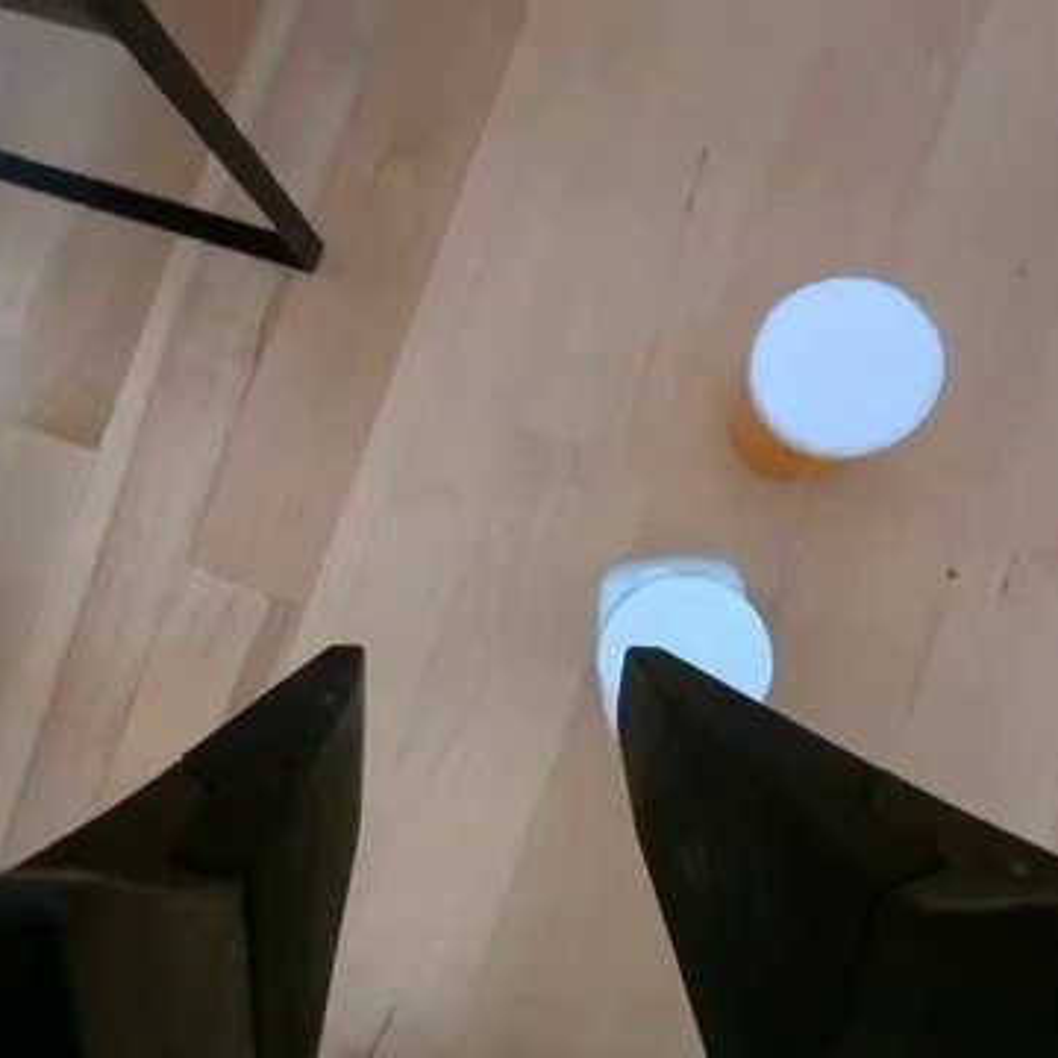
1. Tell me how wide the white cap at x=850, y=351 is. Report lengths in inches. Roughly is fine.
approx. 2in
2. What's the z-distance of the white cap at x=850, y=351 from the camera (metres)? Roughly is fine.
approx. 0.23m
